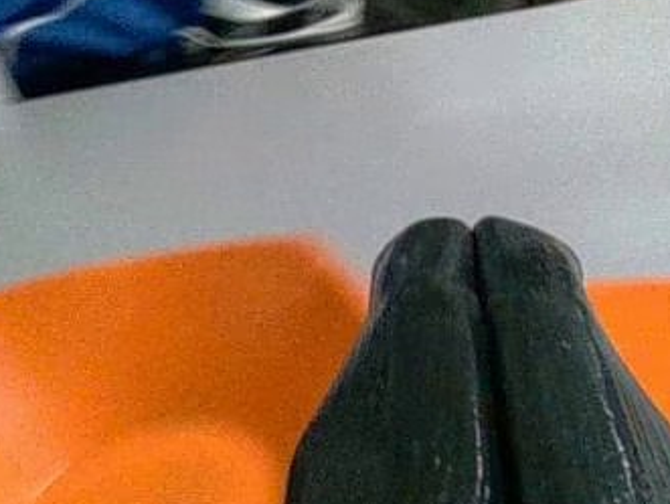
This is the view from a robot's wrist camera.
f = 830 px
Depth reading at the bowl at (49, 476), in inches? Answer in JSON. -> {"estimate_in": 12.4}
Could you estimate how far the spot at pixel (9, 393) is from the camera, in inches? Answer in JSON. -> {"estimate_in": 12.6}
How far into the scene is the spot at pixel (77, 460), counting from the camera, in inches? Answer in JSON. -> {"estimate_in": 12.6}
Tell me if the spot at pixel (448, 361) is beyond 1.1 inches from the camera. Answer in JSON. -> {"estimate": true}
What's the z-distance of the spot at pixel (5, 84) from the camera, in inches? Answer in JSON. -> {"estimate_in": 28.9}
